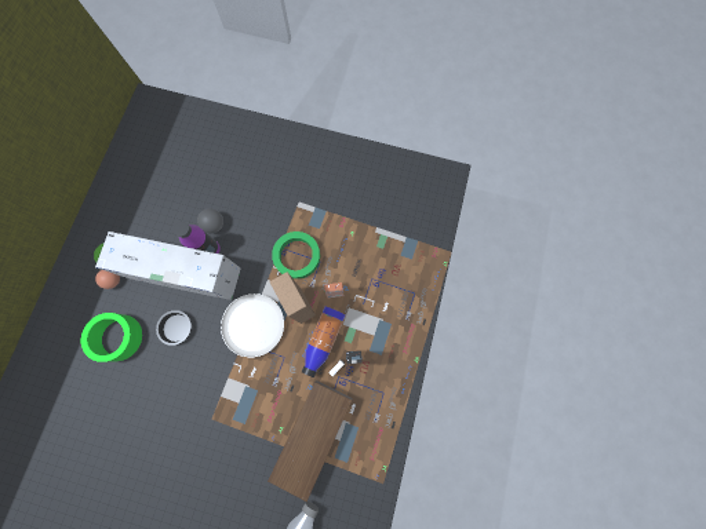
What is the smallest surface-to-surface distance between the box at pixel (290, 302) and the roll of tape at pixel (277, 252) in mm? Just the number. 21
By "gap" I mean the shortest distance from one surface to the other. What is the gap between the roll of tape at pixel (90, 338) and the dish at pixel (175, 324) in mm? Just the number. 40
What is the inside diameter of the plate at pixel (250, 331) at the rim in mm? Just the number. 136
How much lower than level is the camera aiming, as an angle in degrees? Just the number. 77
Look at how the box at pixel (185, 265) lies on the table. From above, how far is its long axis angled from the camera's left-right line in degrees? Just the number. 12
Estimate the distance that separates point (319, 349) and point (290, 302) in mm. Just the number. 160
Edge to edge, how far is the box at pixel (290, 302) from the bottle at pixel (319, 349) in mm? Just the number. 14
